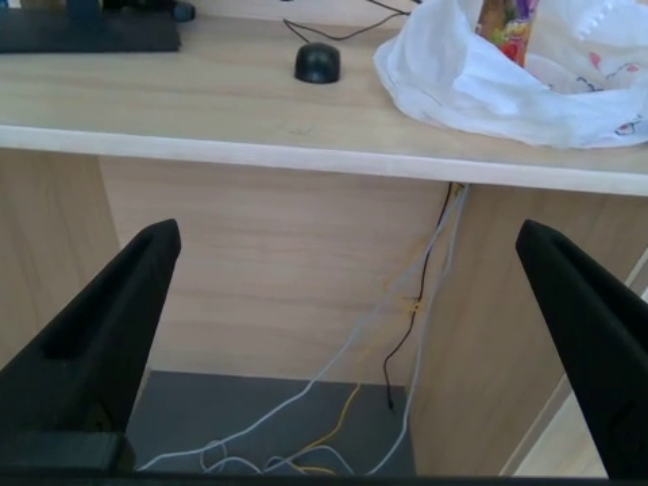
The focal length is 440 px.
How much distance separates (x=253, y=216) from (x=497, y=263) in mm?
486

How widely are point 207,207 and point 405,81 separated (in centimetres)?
59.7

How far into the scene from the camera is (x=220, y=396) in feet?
3.88

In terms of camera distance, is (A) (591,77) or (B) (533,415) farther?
(B) (533,415)

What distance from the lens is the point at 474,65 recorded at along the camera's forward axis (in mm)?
315

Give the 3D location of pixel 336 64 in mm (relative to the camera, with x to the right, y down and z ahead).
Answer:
(13, -196, 483)

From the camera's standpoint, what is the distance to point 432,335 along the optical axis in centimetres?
101.6

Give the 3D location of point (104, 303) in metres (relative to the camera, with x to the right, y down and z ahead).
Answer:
(-0.049, 0.013, 0.096)

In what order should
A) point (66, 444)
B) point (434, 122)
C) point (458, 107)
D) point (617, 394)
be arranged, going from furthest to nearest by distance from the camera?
1. point (434, 122)
2. point (458, 107)
3. point (617, 394)
4. point (66, 444)

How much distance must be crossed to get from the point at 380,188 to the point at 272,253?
0.928 feet

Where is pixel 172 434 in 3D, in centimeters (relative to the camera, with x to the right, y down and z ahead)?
(-39.0, 48.9, 110.6)

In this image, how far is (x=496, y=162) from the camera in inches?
14.13

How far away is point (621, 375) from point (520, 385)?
61.1 cm

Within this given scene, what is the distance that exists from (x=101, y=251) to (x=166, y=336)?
0.37m

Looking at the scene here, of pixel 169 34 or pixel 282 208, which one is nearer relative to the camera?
pixel 169 34

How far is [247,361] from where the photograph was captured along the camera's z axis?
1225 millimetres

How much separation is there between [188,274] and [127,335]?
0.98 meters

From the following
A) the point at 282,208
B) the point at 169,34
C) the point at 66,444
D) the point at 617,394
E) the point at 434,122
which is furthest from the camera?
the point at 282,208

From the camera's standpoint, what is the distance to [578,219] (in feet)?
1.71

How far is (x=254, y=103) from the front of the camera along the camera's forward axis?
0.42m

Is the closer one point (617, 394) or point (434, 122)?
point (617, 394)

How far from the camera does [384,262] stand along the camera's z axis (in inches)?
38.65

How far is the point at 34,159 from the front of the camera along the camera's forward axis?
66.5cm
